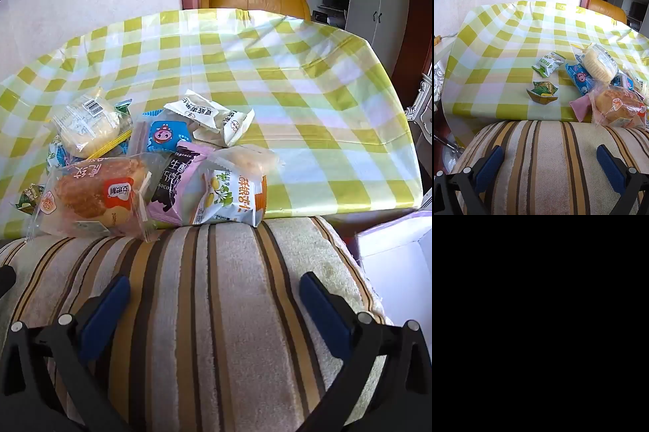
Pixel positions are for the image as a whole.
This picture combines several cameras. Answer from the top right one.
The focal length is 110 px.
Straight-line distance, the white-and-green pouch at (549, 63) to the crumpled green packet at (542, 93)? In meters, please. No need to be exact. As the crow flies, the white-and-green pouch at (549, 63) to the crumpled green packet at (542, 93) is 0.09 metres.
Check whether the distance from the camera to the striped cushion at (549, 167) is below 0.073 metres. no
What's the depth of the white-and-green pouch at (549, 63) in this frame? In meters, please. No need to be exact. The depth of the white-and-green pouch at (549, 63) is 0.23 metres.
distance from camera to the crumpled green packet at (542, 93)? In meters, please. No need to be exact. The range from the camera to the crumpled green packet at (542, 93) is 0.18 metres.
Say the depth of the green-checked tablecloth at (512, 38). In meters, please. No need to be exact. The z-distance from the camera to the green-checked tablecloth at (512, 38) is 0.36 metres.
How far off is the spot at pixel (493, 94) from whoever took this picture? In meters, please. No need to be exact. The z-distance from the camera to the spot at pixel (493, 94) is 0.21 metres.
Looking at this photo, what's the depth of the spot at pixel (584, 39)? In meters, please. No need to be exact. The camera is separated from the spot at pixel (584, 39) by 0.42 metres.
